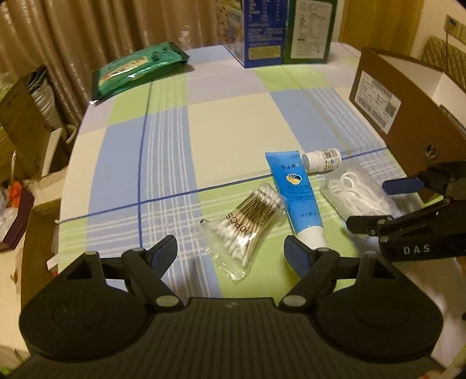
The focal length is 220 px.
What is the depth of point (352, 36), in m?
0.531
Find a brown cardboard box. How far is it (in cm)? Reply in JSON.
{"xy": [408, 117], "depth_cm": 21.8}
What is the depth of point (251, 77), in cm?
38.7
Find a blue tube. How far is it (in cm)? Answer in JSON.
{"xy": [296, 192], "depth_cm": 21.9}
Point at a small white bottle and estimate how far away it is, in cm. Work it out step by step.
Location: (322, 160)
Edge pixels: (320, 150), (323, 172)
Size in the image = √((323 - 320)² + (172 - 150)²) = 22 px
Real size ≈ 2.6 cm
Distance from the camera = focal length × real size / size in the image = 220 × 2.6 / 22 = 26.0 cm
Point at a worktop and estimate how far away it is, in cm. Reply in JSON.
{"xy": [233, 122], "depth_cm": 30.8}
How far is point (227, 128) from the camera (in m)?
0.302
